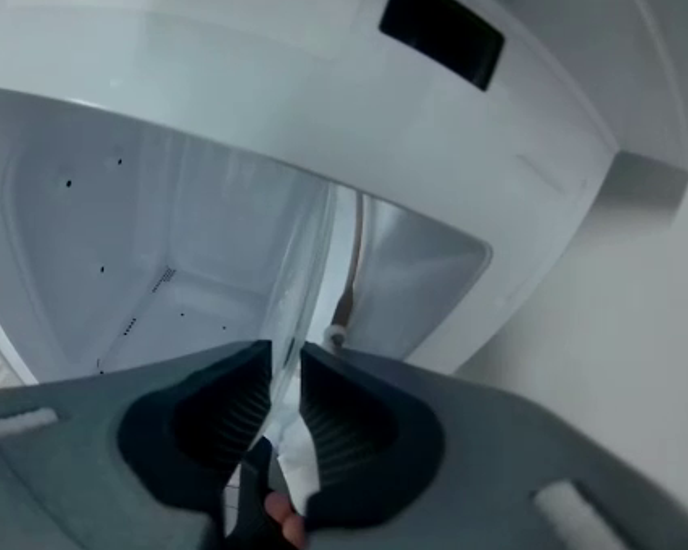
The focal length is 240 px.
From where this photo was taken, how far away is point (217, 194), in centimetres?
Looks like 28.4 centimetres.
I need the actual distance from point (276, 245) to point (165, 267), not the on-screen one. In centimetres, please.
I get 18.4 centimetres.
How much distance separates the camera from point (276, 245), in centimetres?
I'd estimate 35.4 centimetres.
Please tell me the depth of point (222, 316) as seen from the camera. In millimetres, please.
It's 344 millimetres away.
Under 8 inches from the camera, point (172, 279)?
nope
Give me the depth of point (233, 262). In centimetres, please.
36.1 centimetres or so.
